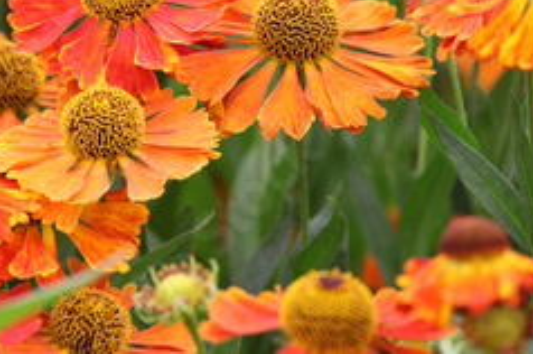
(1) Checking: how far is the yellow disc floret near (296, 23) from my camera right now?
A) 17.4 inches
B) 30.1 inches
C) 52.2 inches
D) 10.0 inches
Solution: A
